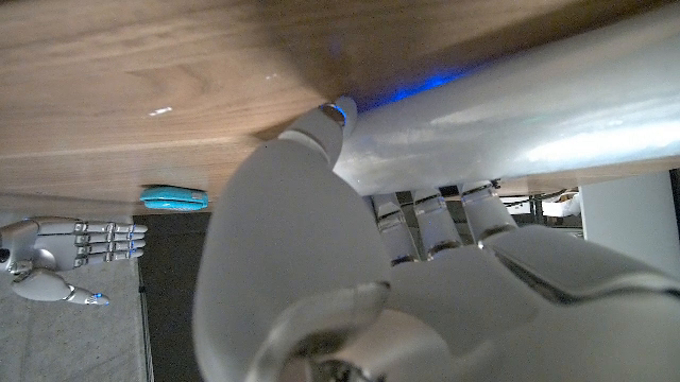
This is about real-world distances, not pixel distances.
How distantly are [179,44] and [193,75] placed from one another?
1.6 centimetres

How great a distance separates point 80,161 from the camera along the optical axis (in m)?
0.184

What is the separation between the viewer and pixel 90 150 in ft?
0.529

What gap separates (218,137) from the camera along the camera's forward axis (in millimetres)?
149

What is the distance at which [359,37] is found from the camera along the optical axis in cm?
7.7

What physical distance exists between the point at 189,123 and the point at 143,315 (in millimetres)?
1275

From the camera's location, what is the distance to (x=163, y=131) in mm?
138

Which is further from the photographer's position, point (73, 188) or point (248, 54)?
point (73, 188)

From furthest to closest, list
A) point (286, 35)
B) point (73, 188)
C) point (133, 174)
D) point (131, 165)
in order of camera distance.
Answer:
point (73, 188) > point (133, 174) > point (131, 165) > point (286, 35)

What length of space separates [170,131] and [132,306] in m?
1.244

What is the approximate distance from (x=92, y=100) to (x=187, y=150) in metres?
0.061

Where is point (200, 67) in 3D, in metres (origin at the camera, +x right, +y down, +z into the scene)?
(-0.052, -0.046, 0.088)

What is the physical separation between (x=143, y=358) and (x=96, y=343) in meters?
0.219

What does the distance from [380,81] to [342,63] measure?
0.063 feet

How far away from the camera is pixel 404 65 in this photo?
0.090 metres

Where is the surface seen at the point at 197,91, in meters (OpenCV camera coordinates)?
(-0.063, -0.044, 0.103)

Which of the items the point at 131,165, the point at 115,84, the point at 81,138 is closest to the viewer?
the point at 115,84

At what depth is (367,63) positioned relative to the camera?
88 millimetres

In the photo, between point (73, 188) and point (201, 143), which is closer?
point (201, 143)

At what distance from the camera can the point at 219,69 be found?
0.293 feet

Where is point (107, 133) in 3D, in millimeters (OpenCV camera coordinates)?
(-137, -38, 138)

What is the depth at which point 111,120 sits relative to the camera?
124mm

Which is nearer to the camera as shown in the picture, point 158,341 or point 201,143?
point 201,143
